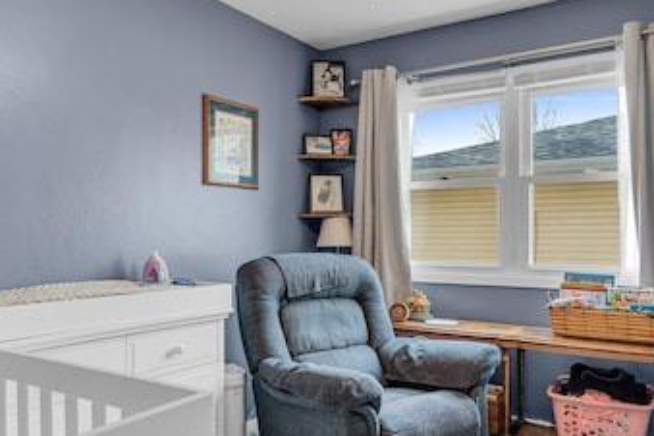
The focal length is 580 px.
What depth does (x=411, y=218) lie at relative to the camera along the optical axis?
147 inches

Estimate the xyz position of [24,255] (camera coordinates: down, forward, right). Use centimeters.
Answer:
(15, 224, -119)

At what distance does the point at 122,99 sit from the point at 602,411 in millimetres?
2650

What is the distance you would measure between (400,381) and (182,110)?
1.74 m

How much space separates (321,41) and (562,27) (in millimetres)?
1492

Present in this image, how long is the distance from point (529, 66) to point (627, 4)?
1.78 ft

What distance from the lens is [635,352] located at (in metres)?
2.57

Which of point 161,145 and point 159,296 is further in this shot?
point 161,145

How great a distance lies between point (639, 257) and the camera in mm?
2837

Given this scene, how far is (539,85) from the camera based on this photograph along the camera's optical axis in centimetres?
328

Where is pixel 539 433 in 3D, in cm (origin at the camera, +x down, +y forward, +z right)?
(111, 295, 109)

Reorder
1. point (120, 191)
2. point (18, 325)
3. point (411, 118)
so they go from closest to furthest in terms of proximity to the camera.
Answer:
1. point (18, 325)
2. point (120, 191)
3. point (411, 118)

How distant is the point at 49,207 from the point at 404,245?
201 cm

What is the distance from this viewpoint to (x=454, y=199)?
358 cm

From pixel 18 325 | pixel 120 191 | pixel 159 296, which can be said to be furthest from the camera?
pixel 120 191

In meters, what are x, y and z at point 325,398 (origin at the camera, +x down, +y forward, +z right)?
(0.67, 2.12, -0.01)

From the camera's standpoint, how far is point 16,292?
2.12 m

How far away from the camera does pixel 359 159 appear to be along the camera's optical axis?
145 inches

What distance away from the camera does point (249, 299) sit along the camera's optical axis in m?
2.54

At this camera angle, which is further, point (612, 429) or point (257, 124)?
point (257, 124)

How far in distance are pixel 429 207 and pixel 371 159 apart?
480 mm

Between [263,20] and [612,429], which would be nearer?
[612,429]

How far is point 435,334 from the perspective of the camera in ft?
10.3
